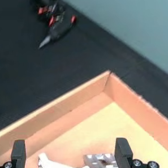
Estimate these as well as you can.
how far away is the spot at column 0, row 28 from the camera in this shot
About 40.6 cm
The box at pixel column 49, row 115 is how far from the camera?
About 28.1 cm
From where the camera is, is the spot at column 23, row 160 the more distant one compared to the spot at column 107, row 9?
Nope
